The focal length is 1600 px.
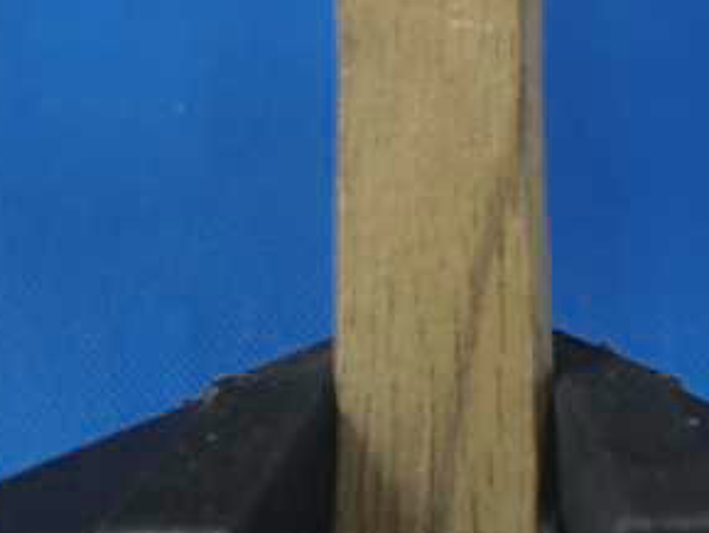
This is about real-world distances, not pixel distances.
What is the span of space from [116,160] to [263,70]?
0.028 m

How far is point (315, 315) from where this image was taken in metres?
0.247

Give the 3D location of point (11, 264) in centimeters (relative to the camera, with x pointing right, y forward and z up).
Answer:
(-5.5, 26.0, 0.0)

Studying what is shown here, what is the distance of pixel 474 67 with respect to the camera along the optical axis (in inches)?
5.19

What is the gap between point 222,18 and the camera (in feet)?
0.882

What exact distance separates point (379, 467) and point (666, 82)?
144mm

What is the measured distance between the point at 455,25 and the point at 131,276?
0.433ft

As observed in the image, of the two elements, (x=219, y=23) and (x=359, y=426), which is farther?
(x=219, y=23)

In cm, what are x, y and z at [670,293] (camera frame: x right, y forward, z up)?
(4.9, 24.2, -0.4)

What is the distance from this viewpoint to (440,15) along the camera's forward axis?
0.436 feet

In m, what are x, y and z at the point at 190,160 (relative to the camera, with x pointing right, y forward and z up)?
(-0.026, 0.260, 0.017)

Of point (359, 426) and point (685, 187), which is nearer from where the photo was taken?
point (359, 426)

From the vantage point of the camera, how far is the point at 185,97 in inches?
10.42

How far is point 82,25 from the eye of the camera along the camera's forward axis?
273 mm

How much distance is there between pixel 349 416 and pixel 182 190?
0.443 ft

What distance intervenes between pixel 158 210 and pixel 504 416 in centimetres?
14.0

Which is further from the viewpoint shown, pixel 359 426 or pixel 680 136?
pixel 680 136

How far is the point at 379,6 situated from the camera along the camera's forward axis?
13.4 cm

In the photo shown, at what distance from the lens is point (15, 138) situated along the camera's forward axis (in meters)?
0.268

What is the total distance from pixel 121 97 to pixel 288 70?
0.028 m

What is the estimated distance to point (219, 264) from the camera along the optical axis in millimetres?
253
